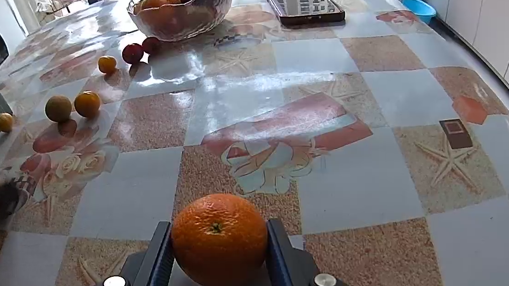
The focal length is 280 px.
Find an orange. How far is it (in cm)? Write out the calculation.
Pixel: (219, 240)
Opposite edges: (173, 249), (267, 234)
Size in pixels = sqrt((267 - 173)**2 + (249 - 234)**2) = 95 px
True size ~ 3.6 cm
Depth = focal length * true size / size in pixels = 280 * 3.6 / 95 = 10.6 cm
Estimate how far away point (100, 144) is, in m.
0.198
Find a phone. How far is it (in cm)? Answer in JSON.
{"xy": [301, 2], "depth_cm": 28.6}
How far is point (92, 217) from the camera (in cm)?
15.5
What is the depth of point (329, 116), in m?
0.170
